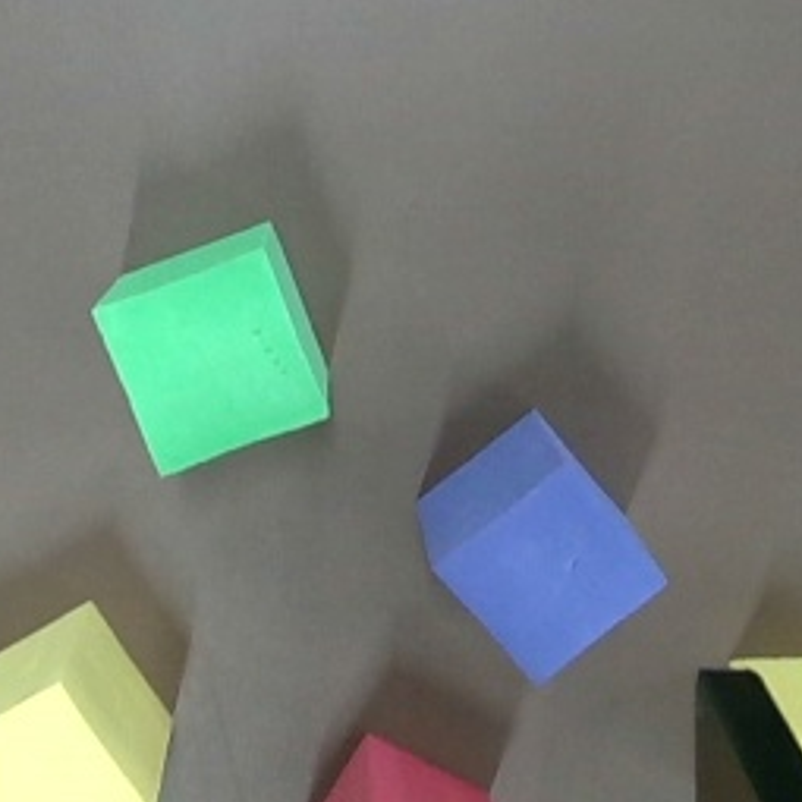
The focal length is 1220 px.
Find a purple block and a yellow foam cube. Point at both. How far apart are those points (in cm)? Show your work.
Purple block: pixel (533, 548), depth ≈ 41.8 cm
Yellow foam cube: pixel (73, 728), depth ≈ 41.3 cm
Gap across the image ≈ 16.8 cm
Depth gap = 41.8 - 41.3 = 0.5 cm
Distance = √(gap across the image² + depth gap²) = √(16.8² + 0.5²) = 16.8 cm
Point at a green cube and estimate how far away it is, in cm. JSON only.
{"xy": [212, 344], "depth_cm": 39.6}
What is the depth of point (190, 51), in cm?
43.6
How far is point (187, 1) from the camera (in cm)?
43.3
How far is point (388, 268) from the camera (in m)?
0.457
